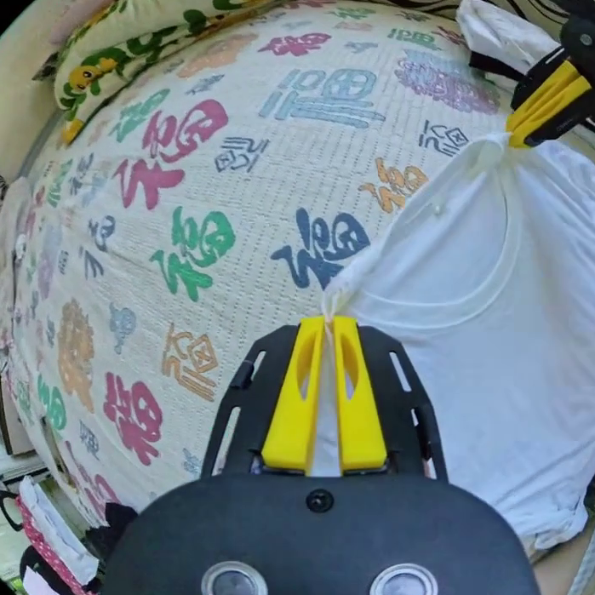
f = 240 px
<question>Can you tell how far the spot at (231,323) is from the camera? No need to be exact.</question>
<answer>Roughly 23 centimetres from the viewpoint.</answer>
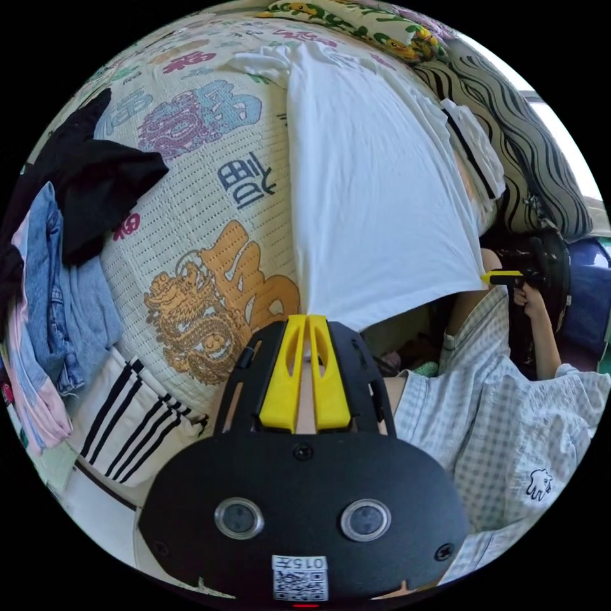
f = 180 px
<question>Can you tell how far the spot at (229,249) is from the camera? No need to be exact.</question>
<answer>Roughly 17 centimetres from the viewpoint.</answer>
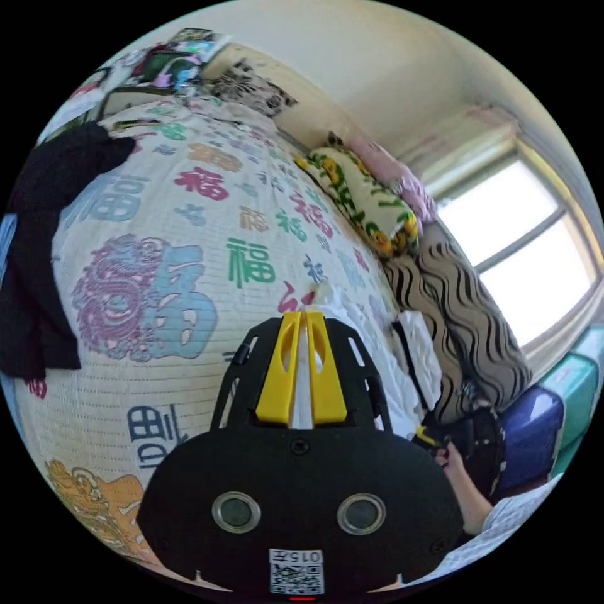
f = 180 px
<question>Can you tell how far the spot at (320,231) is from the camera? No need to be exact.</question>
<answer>Roughly 54 centimetres from the viewpoint.</answer>
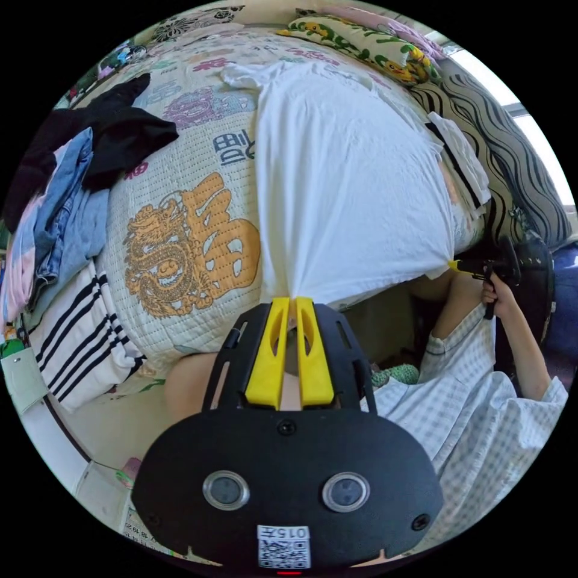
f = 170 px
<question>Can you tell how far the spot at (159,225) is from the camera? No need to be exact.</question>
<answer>Roughly 16 centimetres from the viewpoint.</answer>
